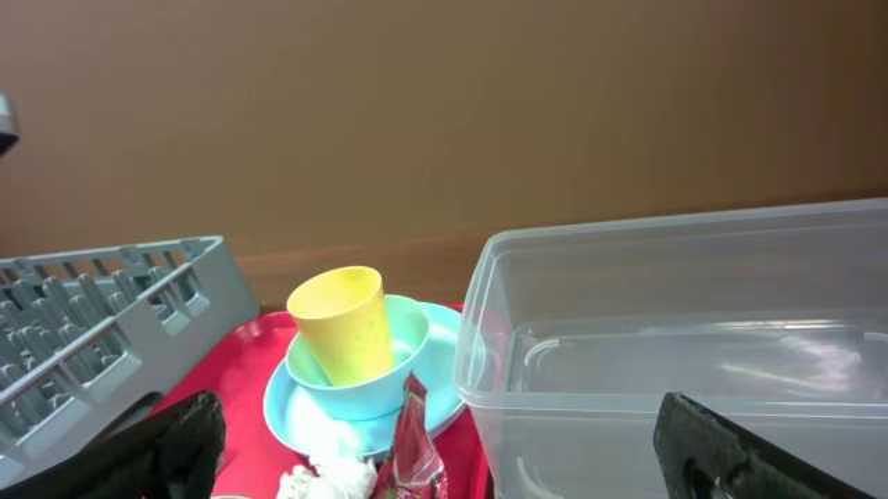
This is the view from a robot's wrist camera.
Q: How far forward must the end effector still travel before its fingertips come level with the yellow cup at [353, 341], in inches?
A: 7.9
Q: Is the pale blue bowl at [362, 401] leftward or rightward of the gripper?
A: left
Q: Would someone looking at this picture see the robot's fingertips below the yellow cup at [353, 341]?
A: yes
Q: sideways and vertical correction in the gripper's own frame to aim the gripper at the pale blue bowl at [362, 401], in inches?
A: left: 2.2, then down: 6.2
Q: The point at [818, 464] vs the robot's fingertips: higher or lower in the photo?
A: lower
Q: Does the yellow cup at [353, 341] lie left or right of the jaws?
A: left
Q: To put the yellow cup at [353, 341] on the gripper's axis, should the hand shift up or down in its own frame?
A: down
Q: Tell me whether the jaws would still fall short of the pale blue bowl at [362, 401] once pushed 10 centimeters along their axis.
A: yes
